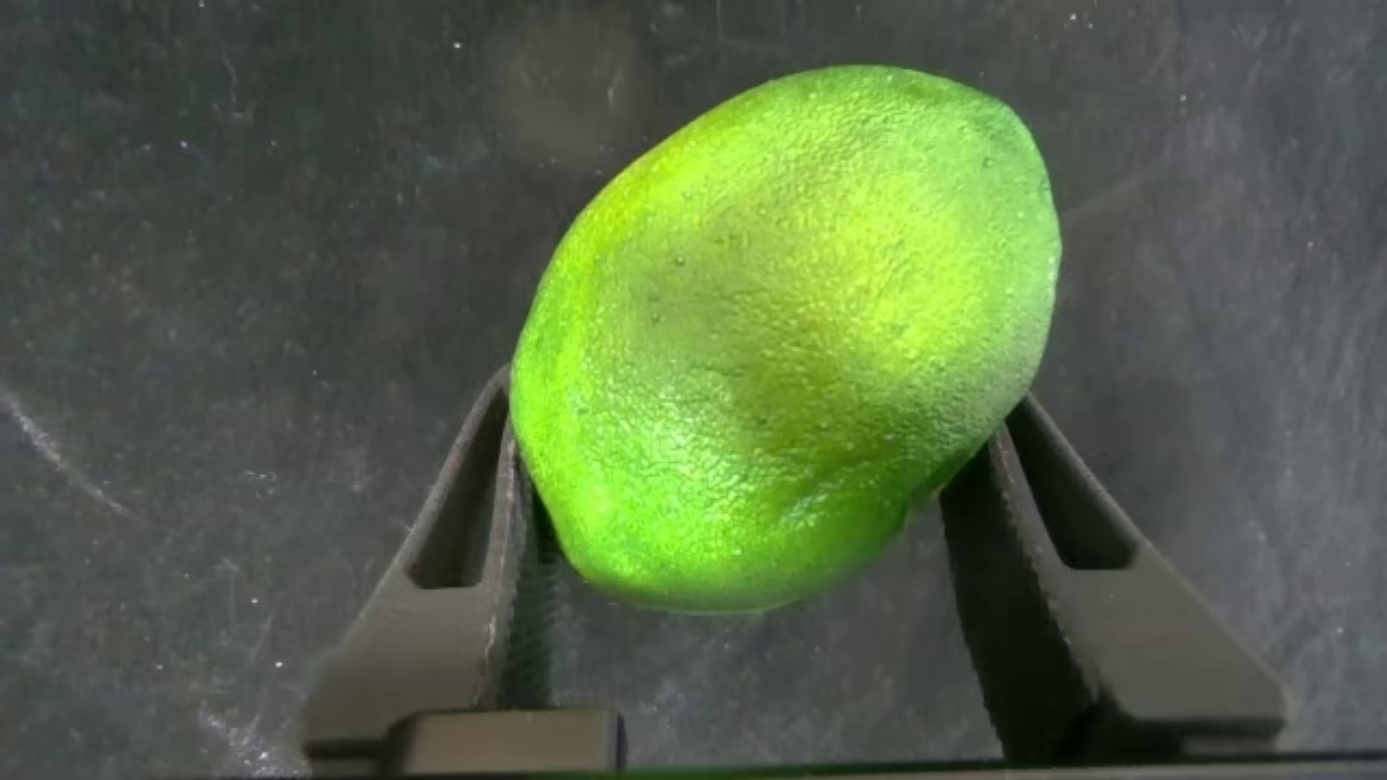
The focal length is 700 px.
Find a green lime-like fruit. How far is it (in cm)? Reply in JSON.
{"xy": [787, 326], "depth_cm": 6.7}
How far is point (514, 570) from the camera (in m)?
0.073
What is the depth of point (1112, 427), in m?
0.188
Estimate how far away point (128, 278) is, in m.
0.111
